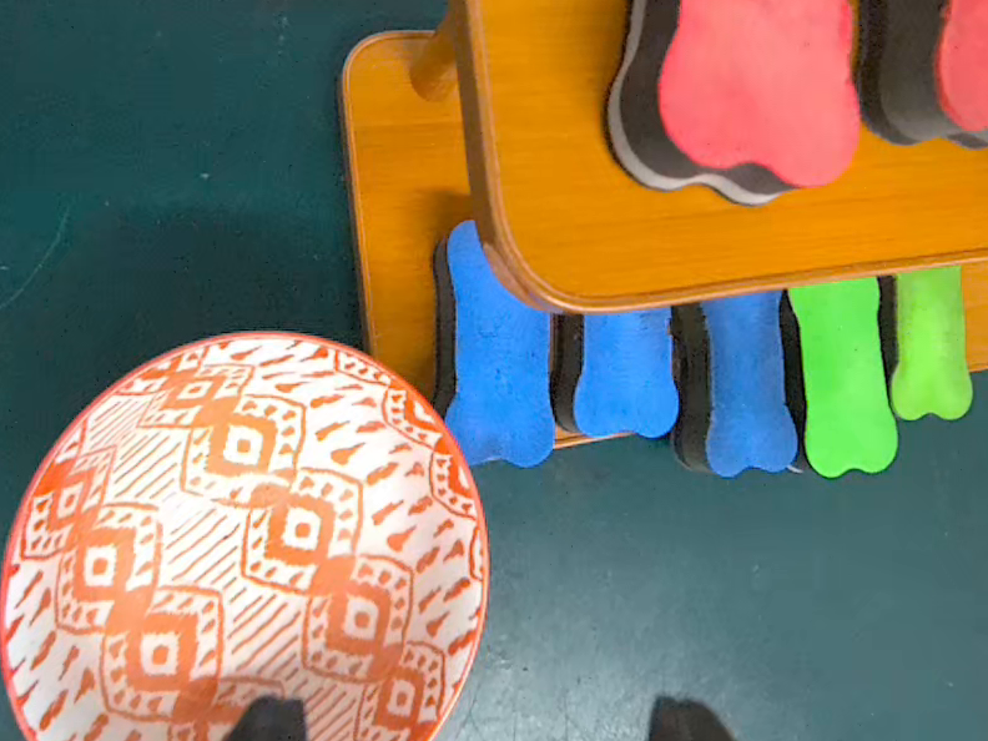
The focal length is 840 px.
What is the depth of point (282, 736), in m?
0.088
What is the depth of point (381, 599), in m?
0.246
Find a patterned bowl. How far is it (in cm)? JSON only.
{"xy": [247, 537], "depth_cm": 24.7}
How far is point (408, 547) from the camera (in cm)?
24.5
